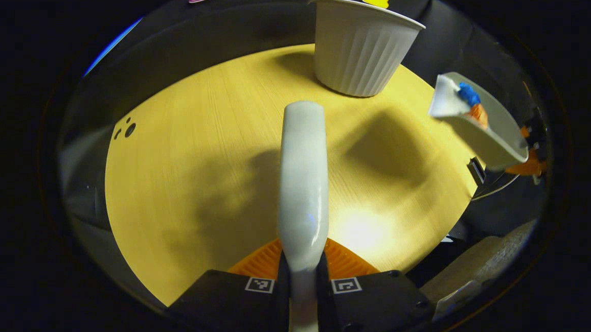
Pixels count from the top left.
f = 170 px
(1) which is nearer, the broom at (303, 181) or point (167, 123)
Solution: broom at (303, 181)
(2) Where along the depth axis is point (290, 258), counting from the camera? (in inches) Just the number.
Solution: 3.7
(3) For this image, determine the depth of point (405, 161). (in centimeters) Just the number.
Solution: 25.0
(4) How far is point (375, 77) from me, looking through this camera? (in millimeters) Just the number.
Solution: 233
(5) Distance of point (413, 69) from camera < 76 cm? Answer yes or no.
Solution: Yes.
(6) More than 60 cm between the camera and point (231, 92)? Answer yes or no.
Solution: No.
